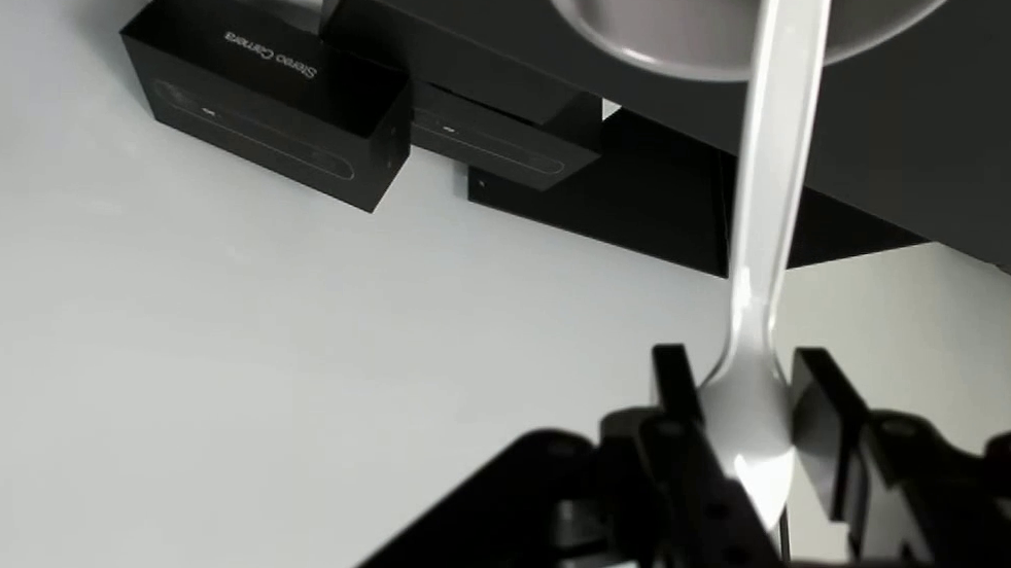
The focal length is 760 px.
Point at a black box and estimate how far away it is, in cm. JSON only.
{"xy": [250, 85], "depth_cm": 57.4}
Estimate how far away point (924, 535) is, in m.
0.095
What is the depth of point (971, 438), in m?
1.562
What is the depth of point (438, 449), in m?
0.772
